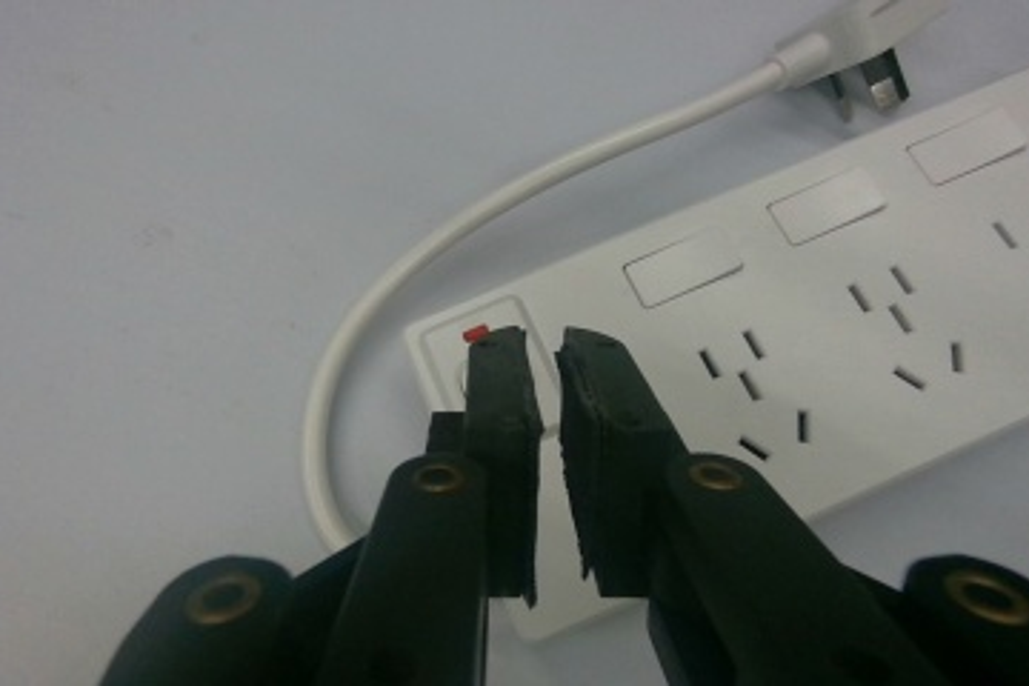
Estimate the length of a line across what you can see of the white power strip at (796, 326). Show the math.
True span ≈ 8.3 cm
Endpoints: (740, 190), (865, 489)
Apparent span = sqrt((865 - 740)^2 + (489 - 190)^2) = 324 px
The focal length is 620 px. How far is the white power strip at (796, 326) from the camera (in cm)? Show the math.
Distance = focal length * true span / apparent span = 620 * 8.3 / 324 = 15.9 cm
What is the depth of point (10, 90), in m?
0.230
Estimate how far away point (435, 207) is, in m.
0.205
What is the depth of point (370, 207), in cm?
20.6
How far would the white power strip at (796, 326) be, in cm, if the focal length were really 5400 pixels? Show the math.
Distance = focal length * true span / apparent span = 5400 * 8.3 / 324 = 138.3 cm
